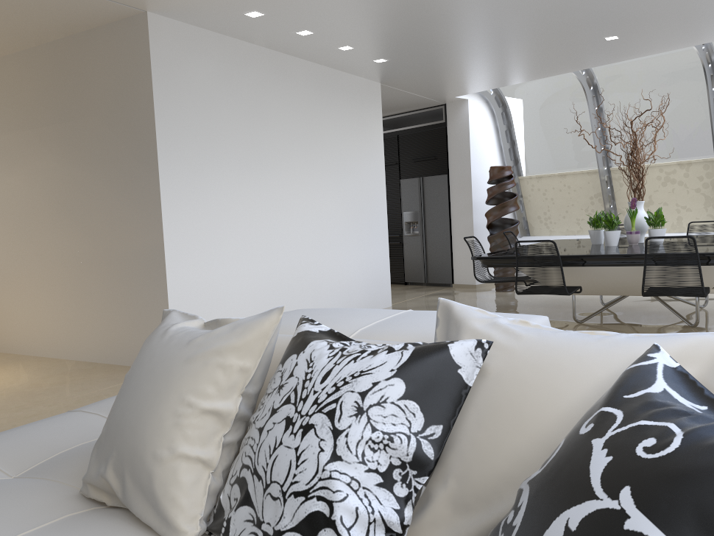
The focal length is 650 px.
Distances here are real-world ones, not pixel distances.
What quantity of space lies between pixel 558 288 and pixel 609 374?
438 centimetres

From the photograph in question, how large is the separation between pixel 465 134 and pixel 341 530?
940 cm

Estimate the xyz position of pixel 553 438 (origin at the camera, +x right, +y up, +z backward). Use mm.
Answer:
(346, -301, -1157)

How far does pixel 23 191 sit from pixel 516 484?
20.5 feet

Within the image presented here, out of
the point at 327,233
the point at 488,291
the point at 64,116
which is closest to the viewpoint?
the point at 64,116

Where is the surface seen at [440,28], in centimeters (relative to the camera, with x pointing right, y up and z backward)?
(78, 224, -610)

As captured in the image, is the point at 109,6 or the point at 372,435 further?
the point at 109,6

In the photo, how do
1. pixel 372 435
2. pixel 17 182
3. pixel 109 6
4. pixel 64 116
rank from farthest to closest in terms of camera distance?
pixel 17 182 → pixel 64 116 → pixel 109 6 → pixel 372 435

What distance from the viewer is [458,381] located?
125cm

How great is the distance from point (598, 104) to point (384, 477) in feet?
30.8

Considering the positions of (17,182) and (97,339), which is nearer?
(97,339)

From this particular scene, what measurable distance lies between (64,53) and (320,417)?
18.3 feet

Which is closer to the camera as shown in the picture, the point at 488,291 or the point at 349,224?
the point at 349,224

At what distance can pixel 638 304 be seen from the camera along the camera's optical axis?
764 cm

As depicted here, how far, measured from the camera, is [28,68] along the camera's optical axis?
19.8 feet

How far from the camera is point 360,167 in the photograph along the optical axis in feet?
26.1

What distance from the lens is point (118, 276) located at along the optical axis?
5.62 m

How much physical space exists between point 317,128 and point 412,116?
179 inches

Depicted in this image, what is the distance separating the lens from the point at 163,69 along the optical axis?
5299 mm

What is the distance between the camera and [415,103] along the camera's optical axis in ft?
33.0

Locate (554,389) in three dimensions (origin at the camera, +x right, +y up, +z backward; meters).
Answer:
(0.36, -0.22, -1.20)

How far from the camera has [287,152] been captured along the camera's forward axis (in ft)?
22.0

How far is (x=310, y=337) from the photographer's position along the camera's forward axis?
152 cm
